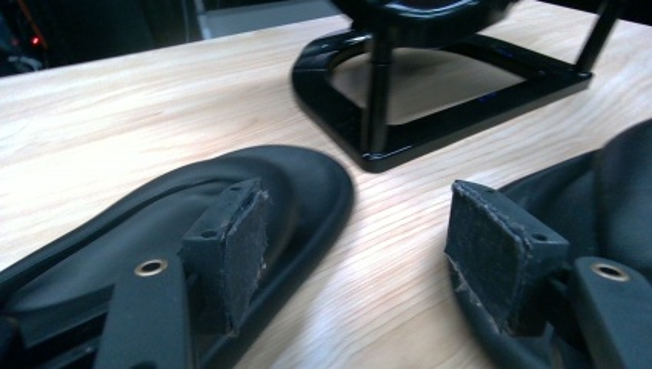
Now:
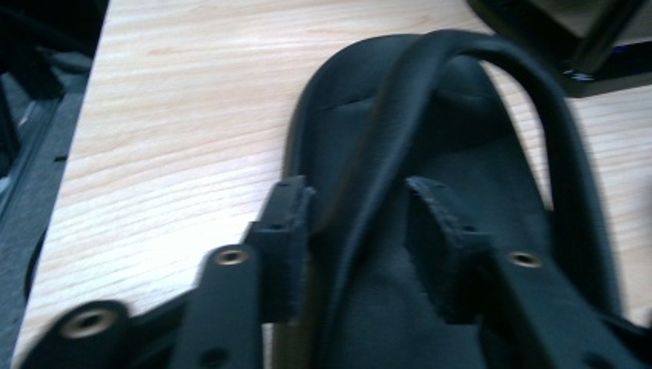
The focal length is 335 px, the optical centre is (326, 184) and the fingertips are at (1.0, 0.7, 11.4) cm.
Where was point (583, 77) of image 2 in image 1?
[377, 156]
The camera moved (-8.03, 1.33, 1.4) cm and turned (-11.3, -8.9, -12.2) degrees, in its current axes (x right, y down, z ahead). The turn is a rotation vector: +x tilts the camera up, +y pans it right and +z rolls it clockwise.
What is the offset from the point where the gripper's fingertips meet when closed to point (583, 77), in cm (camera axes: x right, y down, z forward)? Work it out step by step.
Match in image 1: (377, 156)
Lens distortion: small
Without the rotation = (377, 156) rotated by (11.3, 8.9, 12.2) degrees = (447, 104)
Disparity in x = 447 - 583 = -136 px
Pixels from centre = 447 - 326 = 121 px
Depth = (focal length * move right - pixels from centre * move ahead) / disparity = (335 * (-8.03) - 121 * 1.4) / (-136) = (-2690.05 - 169.4) / (-136) = -2859.45 / (-136) = 21.0 cm
Right of the camera ~ 16.3 cm
Down from the camera ~ -6.8 cm
From the fingertips = (right, down, depth) - fingertips = (16.3, -6.8, 21.0) - (1.0, 0.7, 11.4) = (15.3, -7.5, 9.6) cm
Between the fingers? no
